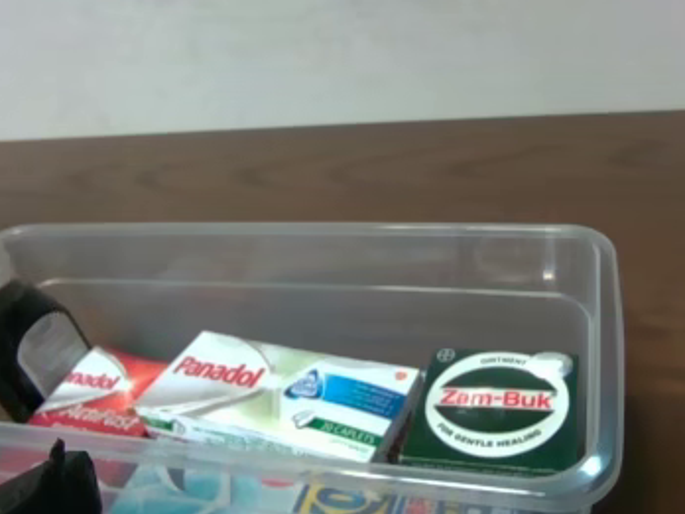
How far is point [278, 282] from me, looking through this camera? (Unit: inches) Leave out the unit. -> 13.3
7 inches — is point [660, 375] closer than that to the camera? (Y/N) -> N
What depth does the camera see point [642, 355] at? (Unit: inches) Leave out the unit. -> 12.5
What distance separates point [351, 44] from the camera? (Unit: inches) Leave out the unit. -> 23.8
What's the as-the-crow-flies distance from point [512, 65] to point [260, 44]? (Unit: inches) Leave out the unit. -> 9.6
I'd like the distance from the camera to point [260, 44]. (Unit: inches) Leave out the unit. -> 25.0
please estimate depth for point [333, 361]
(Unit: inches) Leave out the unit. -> 11.1
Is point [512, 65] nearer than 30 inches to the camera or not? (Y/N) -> Y
